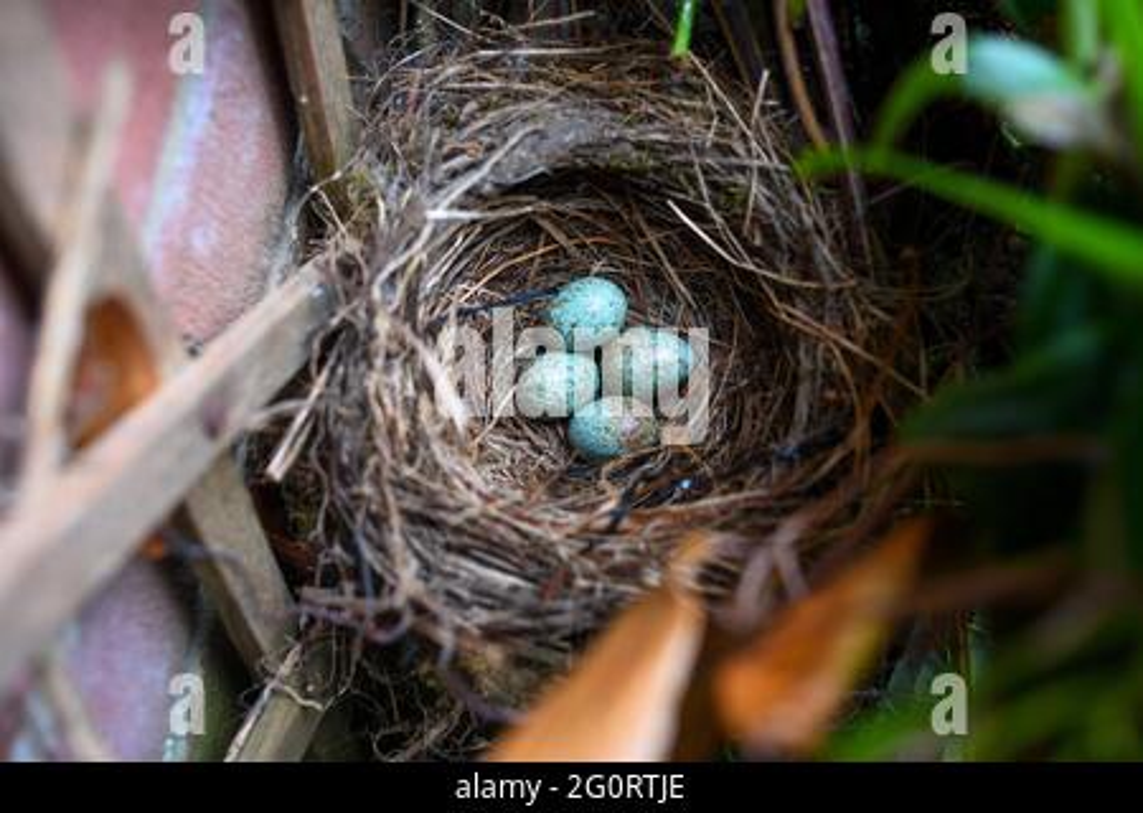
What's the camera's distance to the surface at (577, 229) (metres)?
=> about 0.594 m
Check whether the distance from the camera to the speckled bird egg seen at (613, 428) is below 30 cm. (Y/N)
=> N
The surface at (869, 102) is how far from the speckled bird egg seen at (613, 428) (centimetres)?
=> about 13.7 cm
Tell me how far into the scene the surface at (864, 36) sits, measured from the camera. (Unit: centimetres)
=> about 53.4 cm
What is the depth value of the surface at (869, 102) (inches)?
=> about 21.0 in
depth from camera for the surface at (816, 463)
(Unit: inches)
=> about 19.2 in
